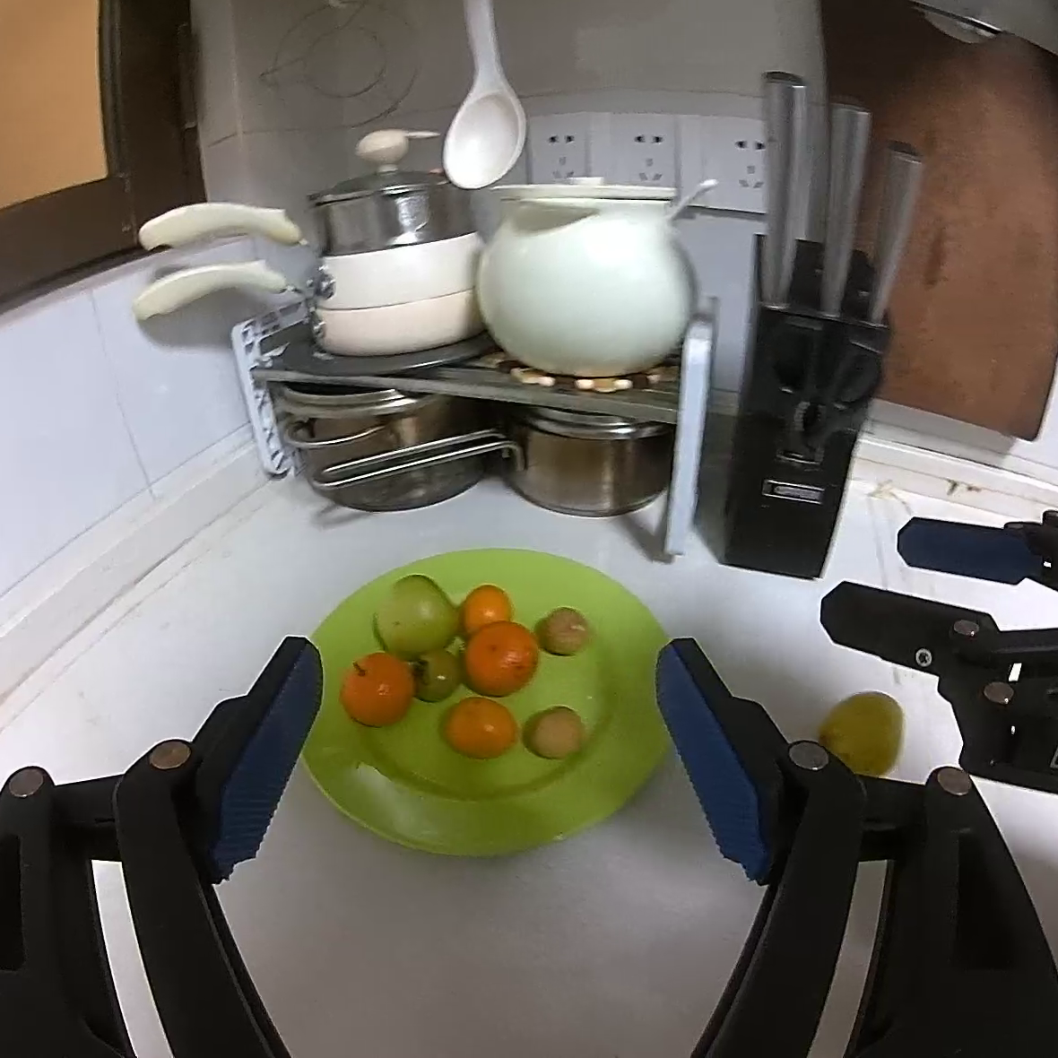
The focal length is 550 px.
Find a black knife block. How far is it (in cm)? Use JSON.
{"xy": [800, 430], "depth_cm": 32.2}
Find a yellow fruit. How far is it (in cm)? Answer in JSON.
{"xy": [862, 731], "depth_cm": 21.1}
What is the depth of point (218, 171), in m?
0.45
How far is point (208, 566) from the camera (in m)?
0.43
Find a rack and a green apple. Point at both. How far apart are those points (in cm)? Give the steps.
Rack: pixel (683, 421), depth ≈ 32.5 cm
Green apple: pixel (414, 614), depth ≈ 31.2 cm
Difference across the image ≈ 20.0 cm
Depth difference = 32.5 - 31.2 = 1.3 cm
Distance = √(difference across the image² + depth difference²) = √(20.0² + 1.3²) = 20.0 cm
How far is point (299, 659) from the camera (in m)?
0.10
